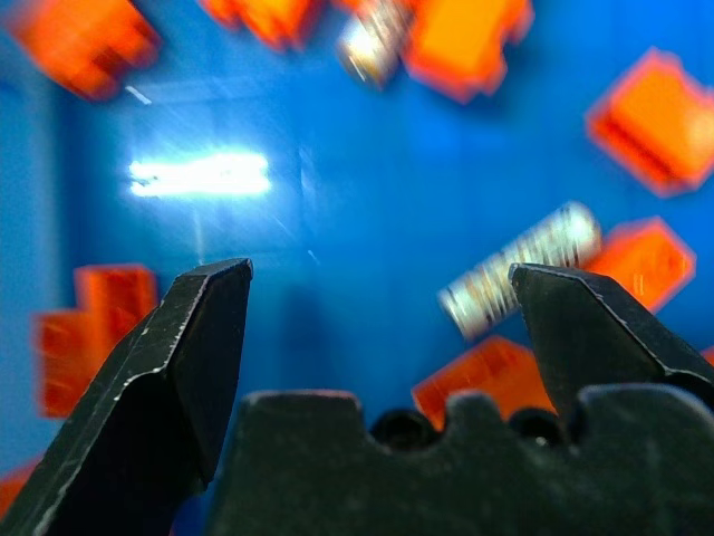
- which nearer pixel (565, 269) vs pixel (155, 232): Pixel (565, 269)
- estimated 3D distance, pixel (179, 362) to pixel (155, 232): 7.2cm
- distance camera to pixel (46, 247): 12.0cm
- sensor-to-pixel (475, 137) distance: 12.3cm
- nearer the camera, pixel (76, 20) or pixel (179, 362): Pixel (179, 362)
- distance from pixel (475, 137) to pixel (46, 247): 12.3cm
- pixel (76, 20) to pixel (565, 269) dist: 13.7cm
- pixel (363, 101) depth: 12.4cm
